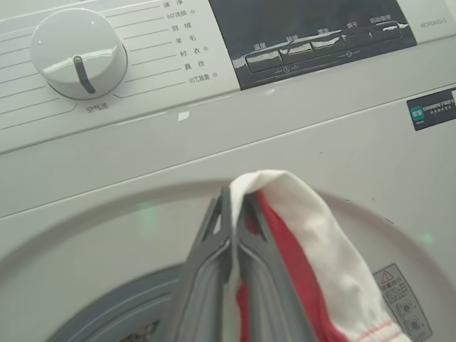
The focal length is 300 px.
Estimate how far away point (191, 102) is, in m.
0.185
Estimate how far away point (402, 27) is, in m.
0.207
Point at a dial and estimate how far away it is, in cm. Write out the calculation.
Pixel: (79, 54)
Edge pixels: (50, 15), (107, 94)
Apparent span = √((107 - 50)² + (94 - 15)²) = 97 px
Real span ≈ 5.7 cm
Depth = focal length · real span / apparent span = 300 · 5.7 / 97 = 17.6 cm
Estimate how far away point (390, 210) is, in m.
0.202
